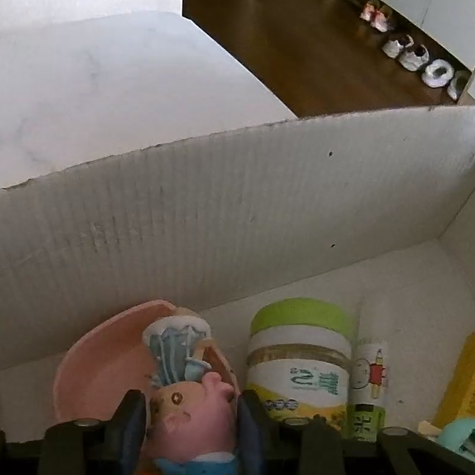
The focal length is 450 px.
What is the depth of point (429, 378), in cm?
21.5
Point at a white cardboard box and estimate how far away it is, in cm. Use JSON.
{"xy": [449, 210], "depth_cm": 23.0}
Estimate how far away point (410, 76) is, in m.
1.661
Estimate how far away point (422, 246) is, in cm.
25.4
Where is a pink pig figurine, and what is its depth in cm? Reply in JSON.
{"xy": [191, 414], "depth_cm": 13.6}
